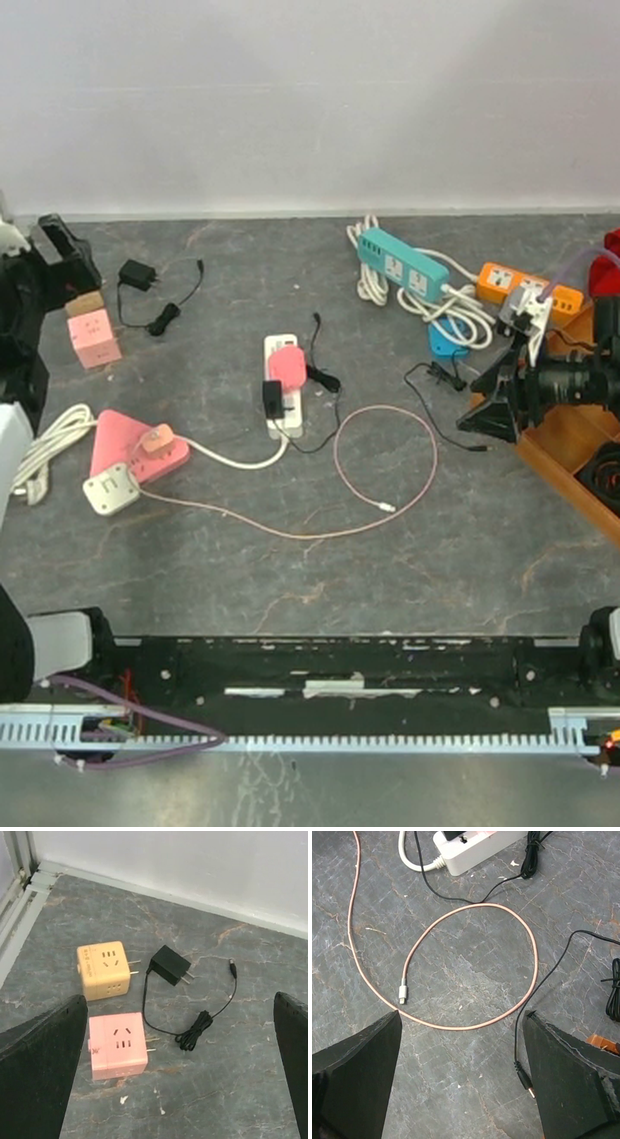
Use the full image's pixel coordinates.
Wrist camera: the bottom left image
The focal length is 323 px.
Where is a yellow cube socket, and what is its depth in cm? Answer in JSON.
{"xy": [102, 970], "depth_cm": 39.0}
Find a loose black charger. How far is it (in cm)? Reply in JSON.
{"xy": [169, 965], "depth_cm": 45.1}
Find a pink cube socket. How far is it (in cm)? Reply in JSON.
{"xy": [118, 1042], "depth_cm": 34.6}
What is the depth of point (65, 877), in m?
0.523
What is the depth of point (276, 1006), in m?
0.145
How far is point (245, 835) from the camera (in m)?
0.459
